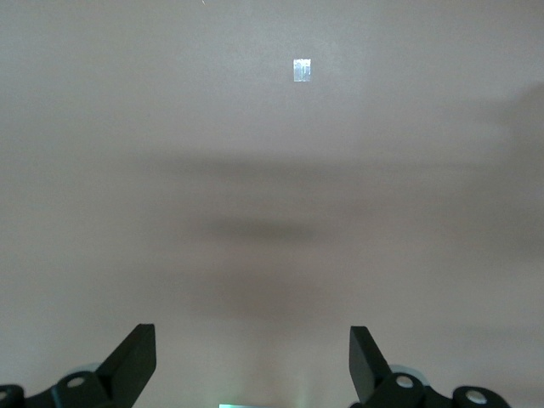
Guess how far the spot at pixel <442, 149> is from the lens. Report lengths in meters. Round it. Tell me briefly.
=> I'd estimate 0.50 m.
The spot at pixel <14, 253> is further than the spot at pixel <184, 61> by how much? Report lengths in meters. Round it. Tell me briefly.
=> 0.10 m, approximately.
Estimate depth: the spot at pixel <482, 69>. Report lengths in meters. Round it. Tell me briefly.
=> Maybe 0.47 m.
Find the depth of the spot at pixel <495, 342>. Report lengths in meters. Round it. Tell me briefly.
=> Estimated at 0.61 m.
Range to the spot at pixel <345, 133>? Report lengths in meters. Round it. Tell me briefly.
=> 0.50 m or so.
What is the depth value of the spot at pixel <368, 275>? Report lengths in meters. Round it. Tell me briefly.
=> 0.57 m, roughly.
